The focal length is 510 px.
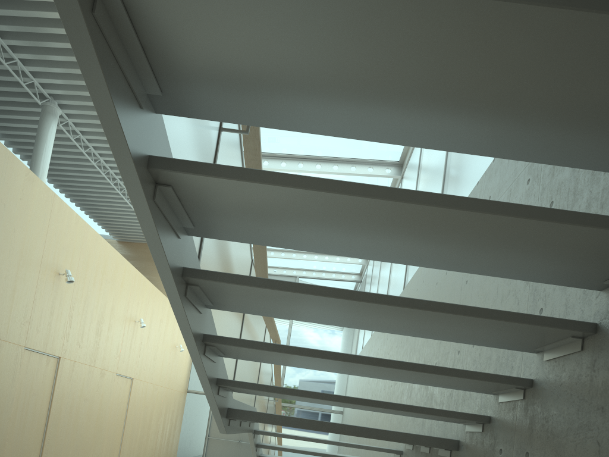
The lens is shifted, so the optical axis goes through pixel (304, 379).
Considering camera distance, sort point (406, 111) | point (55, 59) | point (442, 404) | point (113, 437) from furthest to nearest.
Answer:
point (113, 437), point (55, 59), point (442, 404), point (406, 111)

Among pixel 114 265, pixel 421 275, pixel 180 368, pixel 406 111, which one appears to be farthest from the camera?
pixel 180 368

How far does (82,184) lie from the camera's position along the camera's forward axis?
9.25m

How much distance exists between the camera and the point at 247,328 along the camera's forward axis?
3830mm

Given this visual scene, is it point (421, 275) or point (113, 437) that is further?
point (113, 437)

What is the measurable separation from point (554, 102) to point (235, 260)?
208 centimetres

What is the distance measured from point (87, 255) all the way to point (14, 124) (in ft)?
6.63

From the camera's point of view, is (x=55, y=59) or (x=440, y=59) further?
(x=55, y=59)

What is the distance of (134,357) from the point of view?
409 inches

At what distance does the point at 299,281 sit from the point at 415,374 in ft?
44.1

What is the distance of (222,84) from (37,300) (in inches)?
248

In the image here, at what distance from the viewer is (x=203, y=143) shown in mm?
1956

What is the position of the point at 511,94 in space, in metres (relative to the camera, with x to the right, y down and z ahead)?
(0.46, -0.63, 1.12)

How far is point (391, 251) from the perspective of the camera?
5.67 feet

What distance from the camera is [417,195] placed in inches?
53.7

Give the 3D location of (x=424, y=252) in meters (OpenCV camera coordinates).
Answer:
(0.40, -0.43, 1.70)

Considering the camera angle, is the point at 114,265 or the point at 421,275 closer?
the point at 421,275

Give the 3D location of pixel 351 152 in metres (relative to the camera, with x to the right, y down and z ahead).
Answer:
(0.78, -3.77, 8.38)

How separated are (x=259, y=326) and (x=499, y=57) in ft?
11.9

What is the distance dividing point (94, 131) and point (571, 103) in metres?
7.79

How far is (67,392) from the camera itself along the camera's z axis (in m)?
7.74

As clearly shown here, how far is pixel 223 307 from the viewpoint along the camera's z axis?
2261 mm

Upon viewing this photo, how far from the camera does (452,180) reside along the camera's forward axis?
4.70m
